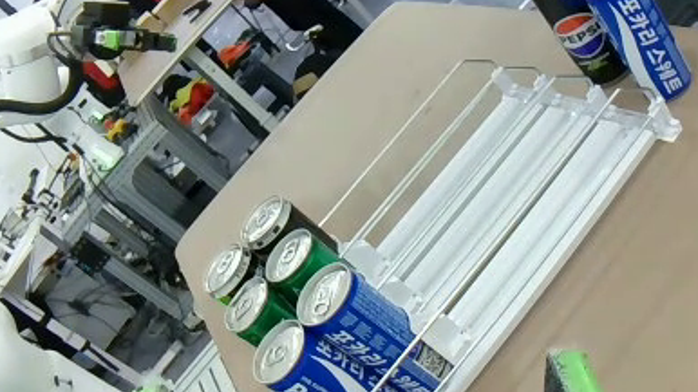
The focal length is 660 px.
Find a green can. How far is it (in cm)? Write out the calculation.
Pixel: (302, 253)
Edge pixels: (273, 287), (320, 240)
Size in the image = √((320 − 273)² + (287 − 240)²) = 66 px
True size ≈ 5.4 cm
Distance from the camera = focal length × true size ÷ size in the image = 660 × 5.4 ÷ 66 = 54.0 cm
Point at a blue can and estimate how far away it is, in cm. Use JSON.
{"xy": [297, 365], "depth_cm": 43.7}
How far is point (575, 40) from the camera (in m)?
0.59
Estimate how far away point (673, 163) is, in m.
0.52
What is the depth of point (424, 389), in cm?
50.2
